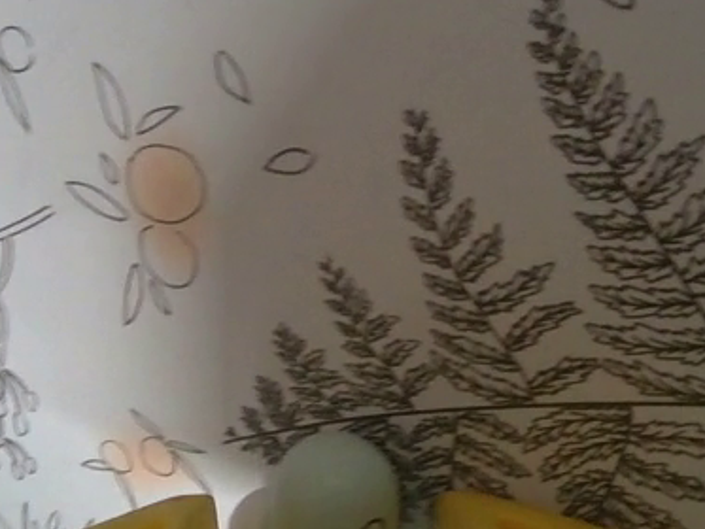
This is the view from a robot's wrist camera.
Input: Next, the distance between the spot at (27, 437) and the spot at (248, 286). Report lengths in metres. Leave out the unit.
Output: 0.059
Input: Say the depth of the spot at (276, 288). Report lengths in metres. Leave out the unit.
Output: 0.094
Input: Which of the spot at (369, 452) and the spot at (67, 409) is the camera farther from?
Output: spot at (67, 409)
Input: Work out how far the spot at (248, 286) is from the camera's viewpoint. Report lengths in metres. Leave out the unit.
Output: 0.096
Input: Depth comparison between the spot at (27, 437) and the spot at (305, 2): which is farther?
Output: spot at (27, 437)
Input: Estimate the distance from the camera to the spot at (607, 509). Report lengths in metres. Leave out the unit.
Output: 0.084
